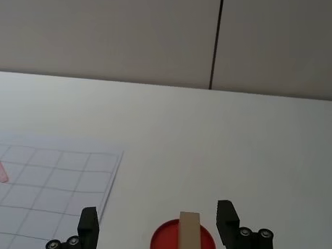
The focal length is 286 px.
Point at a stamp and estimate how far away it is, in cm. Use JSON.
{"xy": [188, 240], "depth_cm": 24.2}
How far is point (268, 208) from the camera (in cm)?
32.5
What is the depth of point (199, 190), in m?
0.34
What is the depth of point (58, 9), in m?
0.47
